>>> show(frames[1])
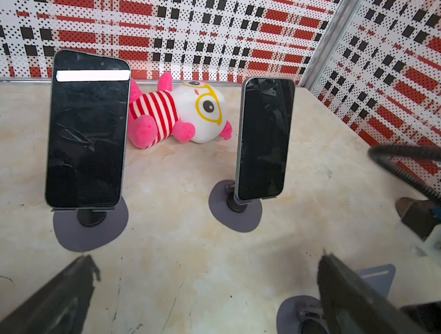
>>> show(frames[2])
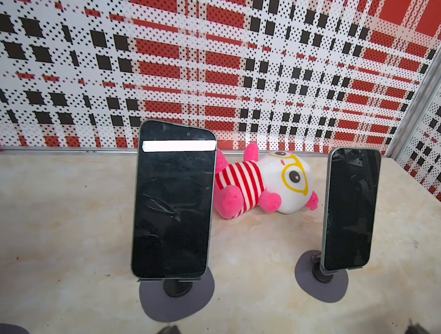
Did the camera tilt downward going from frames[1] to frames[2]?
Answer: No.
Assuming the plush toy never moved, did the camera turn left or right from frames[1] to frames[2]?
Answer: Left.
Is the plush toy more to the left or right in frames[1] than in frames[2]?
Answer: Left.
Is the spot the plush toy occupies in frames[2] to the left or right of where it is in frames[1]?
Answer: Right.
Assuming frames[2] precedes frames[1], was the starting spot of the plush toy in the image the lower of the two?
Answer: Yes.
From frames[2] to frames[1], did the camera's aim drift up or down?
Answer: Down.
